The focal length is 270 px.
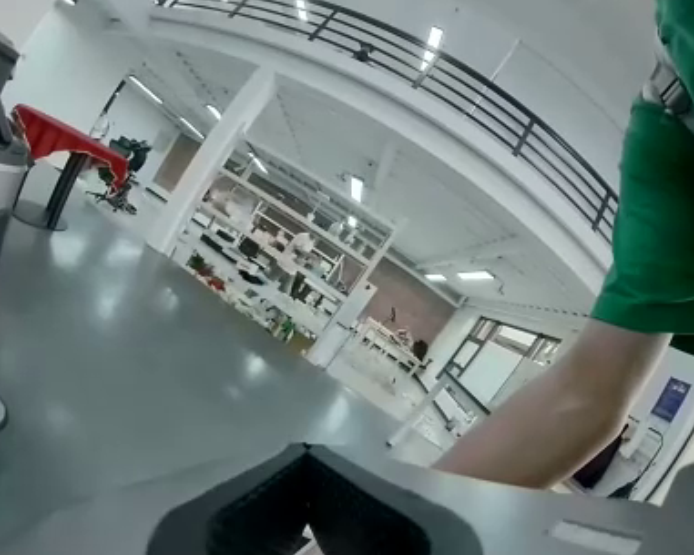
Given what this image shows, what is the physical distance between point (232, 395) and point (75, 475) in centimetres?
95.2

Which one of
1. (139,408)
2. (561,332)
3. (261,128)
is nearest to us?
(139,408)

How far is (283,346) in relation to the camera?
2.705 meters

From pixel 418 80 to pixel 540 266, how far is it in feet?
9.853

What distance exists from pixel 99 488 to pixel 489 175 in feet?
11.218

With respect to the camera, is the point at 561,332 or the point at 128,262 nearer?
the point at 128,262

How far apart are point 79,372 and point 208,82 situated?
18.342 ft

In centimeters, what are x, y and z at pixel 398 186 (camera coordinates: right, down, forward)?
(84.4, -149.6, 452.2)

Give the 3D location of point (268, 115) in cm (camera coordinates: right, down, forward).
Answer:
(-129.7, -290.7, 449.4)

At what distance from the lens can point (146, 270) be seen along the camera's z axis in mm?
2151

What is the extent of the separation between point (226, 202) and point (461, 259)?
4.174 m

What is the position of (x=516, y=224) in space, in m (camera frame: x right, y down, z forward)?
(1.774, -0.581, 2.750)

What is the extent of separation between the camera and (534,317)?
510.5cm

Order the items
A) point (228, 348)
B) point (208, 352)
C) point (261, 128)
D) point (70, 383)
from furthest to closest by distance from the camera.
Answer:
1. point (261, 128)
2. point (228, 348)
3. point (208, 352)
4. point (70, 383)

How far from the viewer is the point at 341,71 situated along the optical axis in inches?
101.11

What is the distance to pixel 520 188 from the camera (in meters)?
2.617

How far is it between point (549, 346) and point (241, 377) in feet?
18.210

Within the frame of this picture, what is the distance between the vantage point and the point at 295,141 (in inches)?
199.39

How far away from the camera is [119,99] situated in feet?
15.990

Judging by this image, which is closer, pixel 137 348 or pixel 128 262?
pixel 137 348

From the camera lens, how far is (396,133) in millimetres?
2677

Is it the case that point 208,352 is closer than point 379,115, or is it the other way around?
point 208,352

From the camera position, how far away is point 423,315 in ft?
24.478
